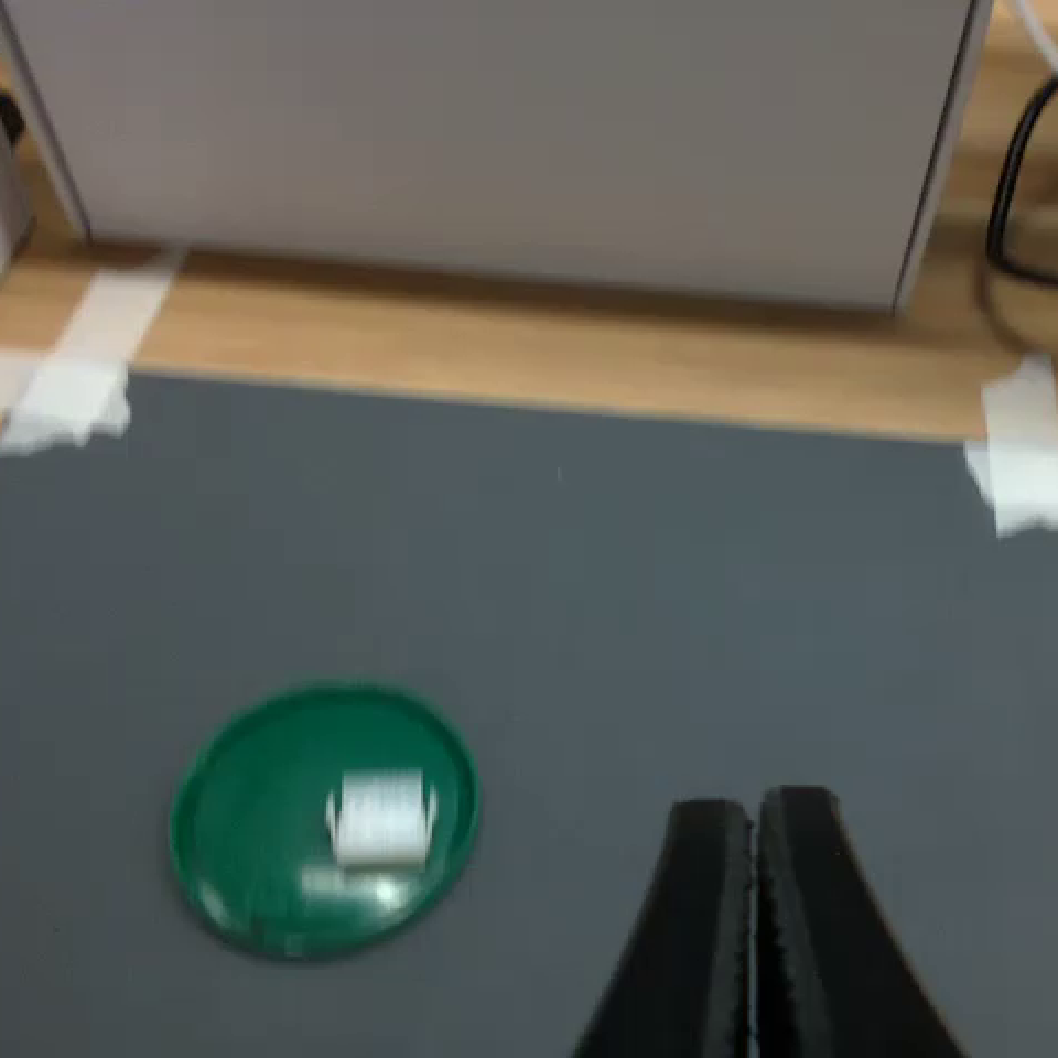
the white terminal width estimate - 0.031 metres
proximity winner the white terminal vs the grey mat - the white terminal
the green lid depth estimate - 0.396 metres
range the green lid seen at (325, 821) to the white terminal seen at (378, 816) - 0.016 metres
